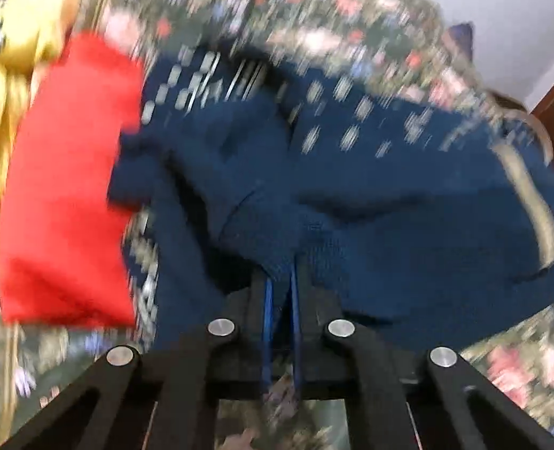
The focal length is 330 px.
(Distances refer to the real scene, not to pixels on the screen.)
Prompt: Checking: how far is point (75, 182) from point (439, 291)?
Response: 21.6 centimeters

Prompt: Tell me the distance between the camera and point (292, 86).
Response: 21.2 centimeters

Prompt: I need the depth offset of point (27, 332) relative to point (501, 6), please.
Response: -87.5 centimeters

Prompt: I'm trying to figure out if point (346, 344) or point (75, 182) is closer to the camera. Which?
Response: Point (346, 344)

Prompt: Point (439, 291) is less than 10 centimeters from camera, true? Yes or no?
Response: No

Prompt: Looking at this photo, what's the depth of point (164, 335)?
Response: 14.8 centimeters

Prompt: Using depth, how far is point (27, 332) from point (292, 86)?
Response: 25.8 centimeters

